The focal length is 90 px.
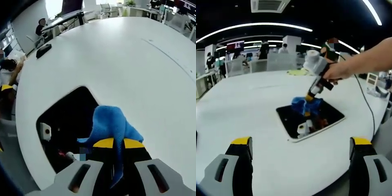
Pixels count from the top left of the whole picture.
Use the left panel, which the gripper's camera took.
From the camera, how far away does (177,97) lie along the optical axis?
13.3cm

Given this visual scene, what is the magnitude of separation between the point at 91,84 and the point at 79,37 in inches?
12.02

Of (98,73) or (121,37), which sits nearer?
(98,73)

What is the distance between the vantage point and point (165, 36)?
0.886 feet

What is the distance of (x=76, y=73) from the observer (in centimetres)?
21.1

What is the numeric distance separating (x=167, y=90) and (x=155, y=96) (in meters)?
0.042

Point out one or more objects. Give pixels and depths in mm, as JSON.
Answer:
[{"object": "blue cloth", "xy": [111, 122], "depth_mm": 115}]

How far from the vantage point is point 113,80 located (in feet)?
0.590

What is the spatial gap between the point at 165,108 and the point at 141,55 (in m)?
0.166

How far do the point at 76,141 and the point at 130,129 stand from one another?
9.4 cm

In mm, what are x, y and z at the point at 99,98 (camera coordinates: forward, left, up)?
(166, -4, -1)

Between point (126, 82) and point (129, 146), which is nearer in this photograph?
point (129, 146)

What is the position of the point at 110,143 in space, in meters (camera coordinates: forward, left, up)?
(0.089, -0.013, -0.052)

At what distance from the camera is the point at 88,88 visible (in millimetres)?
180

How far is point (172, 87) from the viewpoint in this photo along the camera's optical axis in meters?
0.145

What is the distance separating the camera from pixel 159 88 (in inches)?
5.96

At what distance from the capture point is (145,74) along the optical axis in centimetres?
17.3

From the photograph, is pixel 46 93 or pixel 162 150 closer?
pixel 162 150
